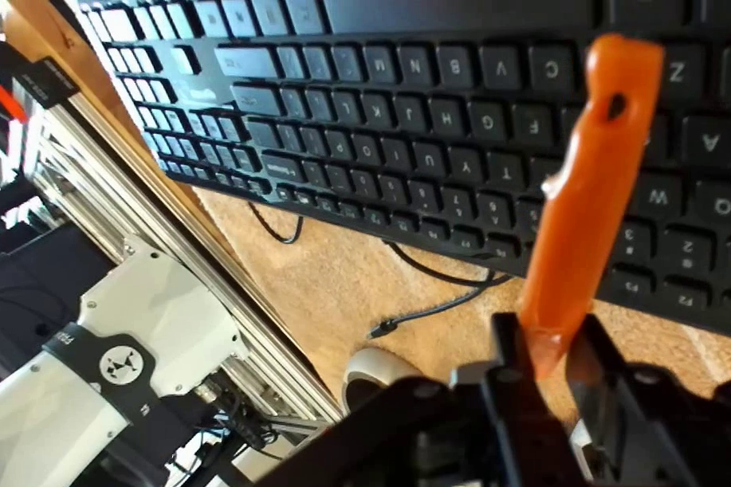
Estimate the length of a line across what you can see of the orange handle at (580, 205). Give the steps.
Physical size ≈ 1.7 cm
Endpoints: (545, 194), (621, 219)
Size in pixels = √((621 - 545)² + (219 - 194)²) = 80 px
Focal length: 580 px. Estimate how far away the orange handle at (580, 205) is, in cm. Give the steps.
Distance from the camera = focal length · physical size / size in pixels = 580 · 1.7 / 80 = 12.3 cm
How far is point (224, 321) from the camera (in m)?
0.65
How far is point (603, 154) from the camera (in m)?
0.12
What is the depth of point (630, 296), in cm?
21.3
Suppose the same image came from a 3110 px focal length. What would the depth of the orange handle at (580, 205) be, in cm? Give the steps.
Distance from the camera = focal length · physical size / size in pixels = 3110 · 1.7 / 80 = 66.1 cm
